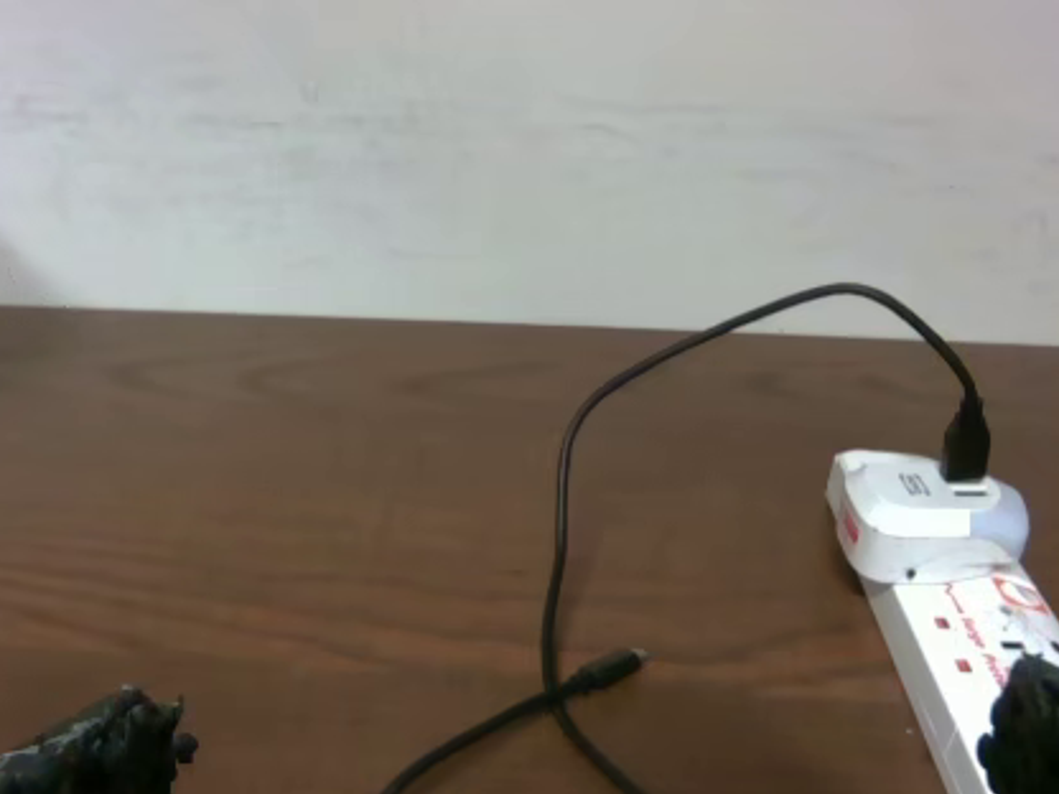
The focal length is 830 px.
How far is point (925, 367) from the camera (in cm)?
55.3
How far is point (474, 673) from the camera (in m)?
0.320
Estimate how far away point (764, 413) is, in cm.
49.6
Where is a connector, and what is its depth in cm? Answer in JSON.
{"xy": [966, 444], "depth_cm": 32.8}
